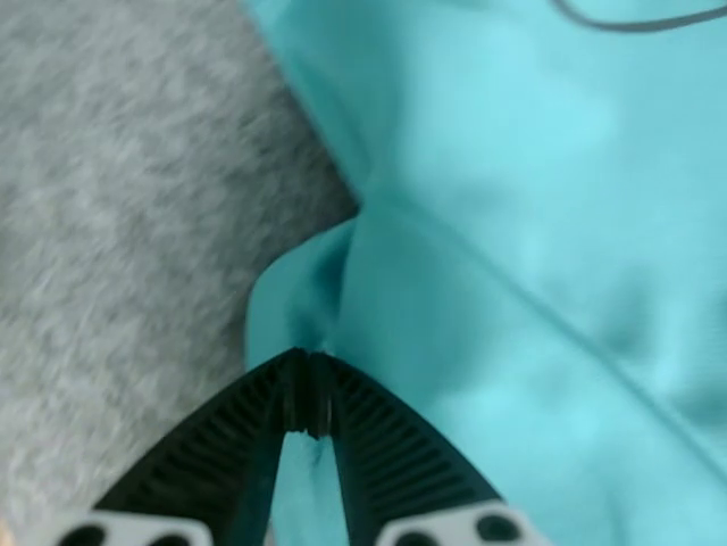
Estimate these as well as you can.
Camera-to-point at <306, 489> range? In inches, please. Answer in a sentence.
The distance from the camera to the point at <306, 489> is 4.8 inches.
Camera-to-point at <144, 48> range? In inches, please. Answer in a sentence.
The distance from the camera to the point at <144, 48> is 5.6 inches.
Camera-to-point at <702, 155> range? In inches, please. Answer in a sentence.
The distance from the camera to the point at <702, 155> is 5.2 inches.
Camera-to-point at <306, 308> range? In inches, please. Answer in a sentence.
The distance from the camera to the point at <306, 308> is 5.0 inches.
Camera-to-point at <199, 162> range? In inches, please. Answer in a sentence.
The distance from the camera to the point at <199, 162> is 5.5 inches.
Camera-to-point at <585, 230> range? In inches, please. Answer in a sentence.
The distance from the camera to the point at <585, 230> is 5.0 inches.
distance the point at <306, 308> and the point at <306, 489>
In inches, please. Answer in a sentence.
The real-world distance between the point at <306, 308> and the point at <306, 489> is approximately 1.7 inches.
